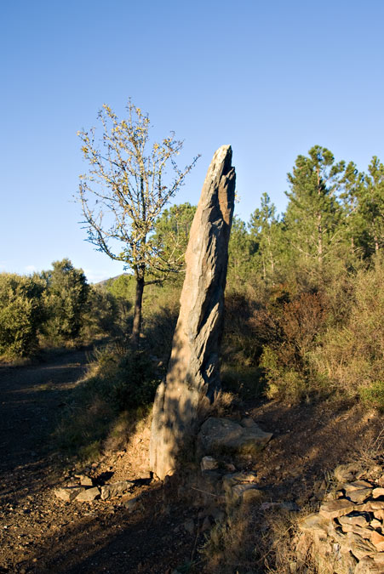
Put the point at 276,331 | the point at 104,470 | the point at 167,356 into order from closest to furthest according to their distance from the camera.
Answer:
1. the point at 104,470
2. the point at 276,331
3. the point at 167,356

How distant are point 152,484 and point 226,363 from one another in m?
4.35

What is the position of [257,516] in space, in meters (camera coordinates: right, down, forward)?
(0.76, 2.67, 4.73)

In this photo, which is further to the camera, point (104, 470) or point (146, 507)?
point (104, 470)

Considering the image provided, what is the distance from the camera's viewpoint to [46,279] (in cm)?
3250

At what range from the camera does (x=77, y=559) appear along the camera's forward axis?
17.7 feet

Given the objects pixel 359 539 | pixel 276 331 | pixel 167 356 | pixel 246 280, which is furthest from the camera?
pixel 246 280

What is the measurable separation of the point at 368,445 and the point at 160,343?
9.61m

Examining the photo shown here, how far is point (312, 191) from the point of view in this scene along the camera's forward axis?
18.0 meters

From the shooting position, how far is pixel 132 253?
1065 centimetres

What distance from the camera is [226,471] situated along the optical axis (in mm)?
6223

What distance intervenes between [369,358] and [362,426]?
6.33 ft

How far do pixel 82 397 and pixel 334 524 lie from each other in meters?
8.65

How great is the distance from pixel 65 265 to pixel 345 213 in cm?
1913

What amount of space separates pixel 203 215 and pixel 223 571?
17.3ft

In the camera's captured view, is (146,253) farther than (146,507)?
Yes

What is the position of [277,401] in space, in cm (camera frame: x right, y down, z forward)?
(184, 247, 875)

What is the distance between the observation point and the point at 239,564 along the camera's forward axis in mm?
4191

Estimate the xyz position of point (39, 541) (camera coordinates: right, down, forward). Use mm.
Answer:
(-2220, 3708, 5941)

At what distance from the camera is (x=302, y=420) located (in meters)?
7.43

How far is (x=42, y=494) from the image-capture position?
7363 millimetres

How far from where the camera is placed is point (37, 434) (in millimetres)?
9922

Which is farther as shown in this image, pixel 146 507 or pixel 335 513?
pixel 146 507
